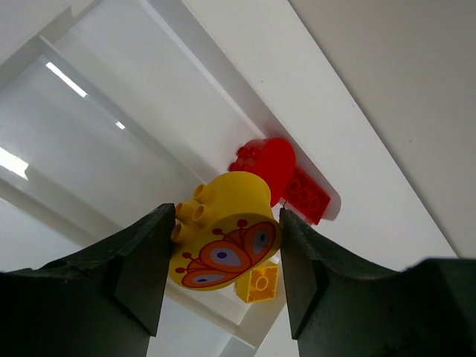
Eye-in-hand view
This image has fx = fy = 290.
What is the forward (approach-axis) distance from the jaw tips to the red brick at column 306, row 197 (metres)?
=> About 0.085 m.
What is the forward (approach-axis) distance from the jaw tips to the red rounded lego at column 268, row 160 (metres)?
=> About 0.084 m.
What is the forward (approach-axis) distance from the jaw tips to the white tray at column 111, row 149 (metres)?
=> About 0.067 m.
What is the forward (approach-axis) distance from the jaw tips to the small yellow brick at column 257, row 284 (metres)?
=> About 0.013 m.
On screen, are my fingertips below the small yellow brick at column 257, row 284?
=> No.
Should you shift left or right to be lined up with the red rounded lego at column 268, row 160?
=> Right, that's it.
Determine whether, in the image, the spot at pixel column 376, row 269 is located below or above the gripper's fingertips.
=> In the image, the spot at pixel column 376, row 269 is below the gripper's fingertips.
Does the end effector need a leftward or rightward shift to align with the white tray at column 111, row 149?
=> Left.
